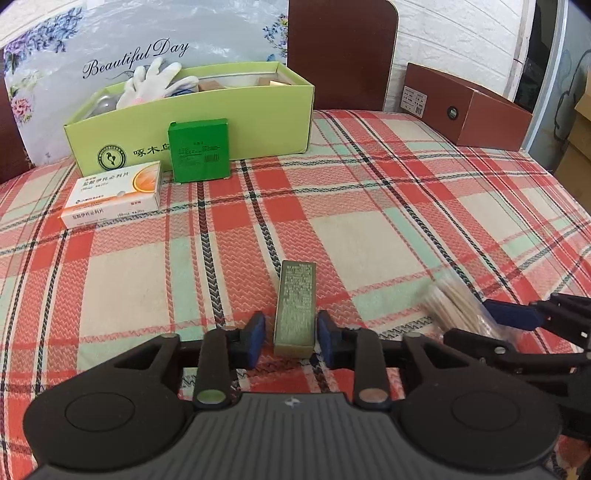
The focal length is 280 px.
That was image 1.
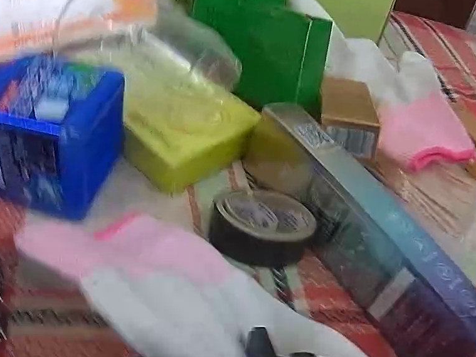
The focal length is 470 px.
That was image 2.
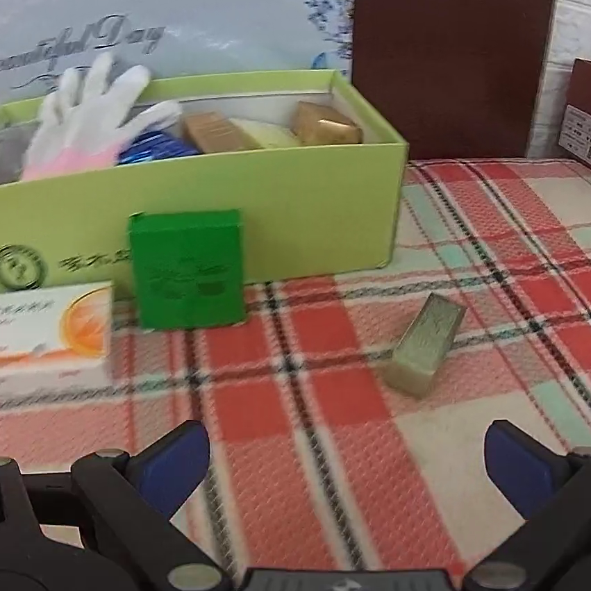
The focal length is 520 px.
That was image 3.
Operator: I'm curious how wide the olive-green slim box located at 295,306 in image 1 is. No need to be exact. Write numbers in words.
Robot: Twenty-two millimetres.
